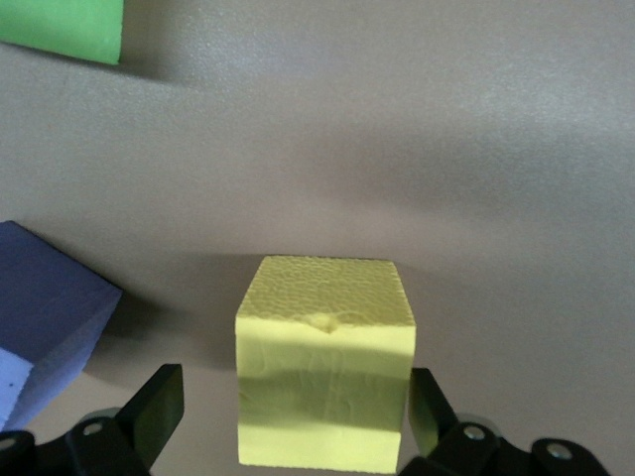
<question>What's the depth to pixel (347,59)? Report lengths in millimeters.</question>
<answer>150 mm.</answer>
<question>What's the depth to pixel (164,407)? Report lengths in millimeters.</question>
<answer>133 mm.</answer>
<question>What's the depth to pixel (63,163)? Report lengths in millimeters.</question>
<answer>168 mm.</answer>
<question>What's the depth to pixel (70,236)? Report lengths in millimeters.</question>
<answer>179 mm.</answer>
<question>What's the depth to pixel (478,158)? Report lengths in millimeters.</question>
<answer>161 mm.</answer>
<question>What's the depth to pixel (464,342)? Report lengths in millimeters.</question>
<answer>190 mm.</answer>
